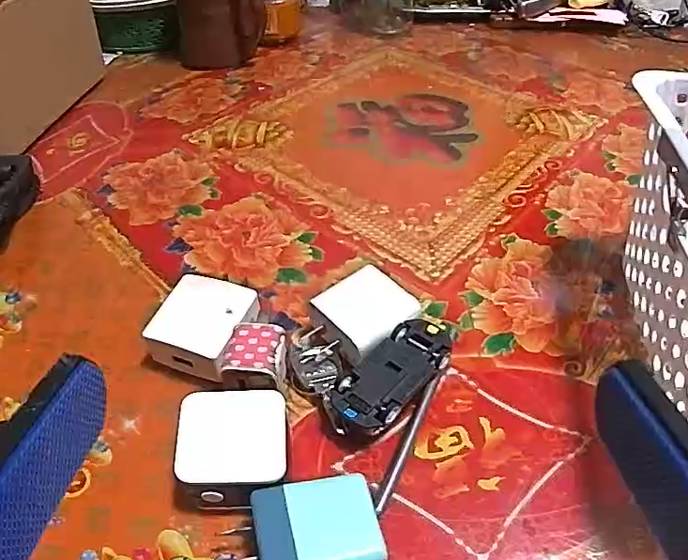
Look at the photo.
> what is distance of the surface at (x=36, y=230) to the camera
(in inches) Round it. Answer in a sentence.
The surface at (x=36, y=230) sits about 16 inches away.
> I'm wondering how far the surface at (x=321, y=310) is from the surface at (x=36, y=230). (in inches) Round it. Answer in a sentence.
The distance is about 10 inches.
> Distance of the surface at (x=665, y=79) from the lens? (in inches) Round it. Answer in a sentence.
Its depth is about 10 inches.
